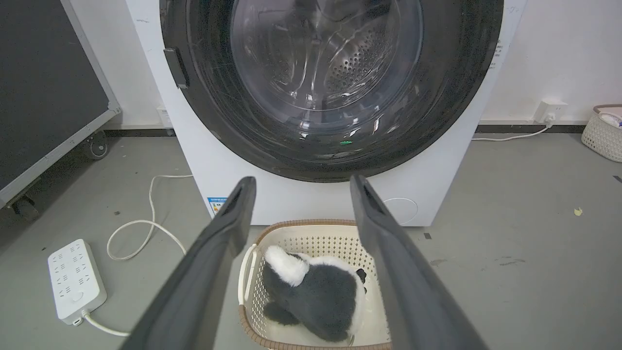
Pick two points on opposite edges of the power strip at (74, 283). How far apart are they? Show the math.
True size ≈ 11.0 cm
Endpoints: (53, 291), (99, 274)
Size in the image = sqrt((99 - 53)^2 + (291 - 274)^2) = 49 px
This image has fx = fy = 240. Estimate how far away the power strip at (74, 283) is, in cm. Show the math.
Distance = focal length * true size / size in the image = 240 * 11.0 / 49 = 53.9 cm
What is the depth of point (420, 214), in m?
0.62
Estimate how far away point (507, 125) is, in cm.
101.7
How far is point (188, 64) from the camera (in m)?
0.38
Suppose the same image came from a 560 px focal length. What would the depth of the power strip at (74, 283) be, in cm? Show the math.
Distance = focal length * true size / size in the image = 560 * 11.0 / 49 = 125.7 cm
